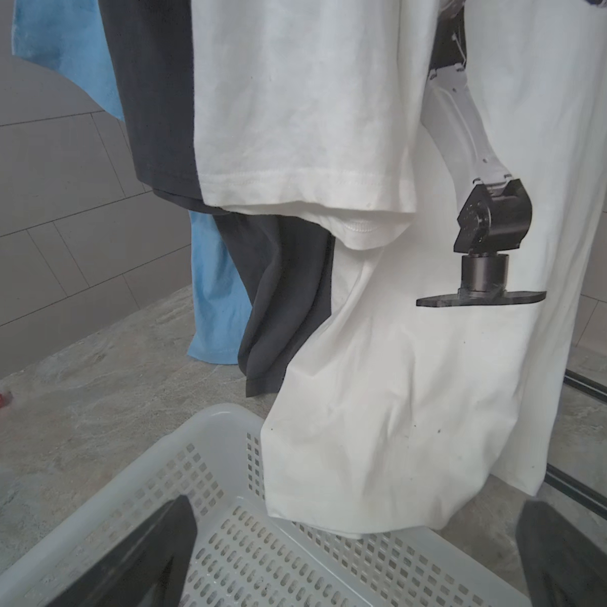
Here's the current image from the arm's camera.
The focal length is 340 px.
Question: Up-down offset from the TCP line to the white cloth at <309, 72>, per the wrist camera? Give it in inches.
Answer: up 4.8

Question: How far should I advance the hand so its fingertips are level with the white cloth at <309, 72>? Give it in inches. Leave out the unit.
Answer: 7.5

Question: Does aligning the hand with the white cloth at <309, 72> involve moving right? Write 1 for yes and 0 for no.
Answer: 0

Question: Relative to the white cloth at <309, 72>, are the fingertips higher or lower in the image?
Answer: lower

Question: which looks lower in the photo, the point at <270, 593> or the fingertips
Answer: the point at <270, 593>

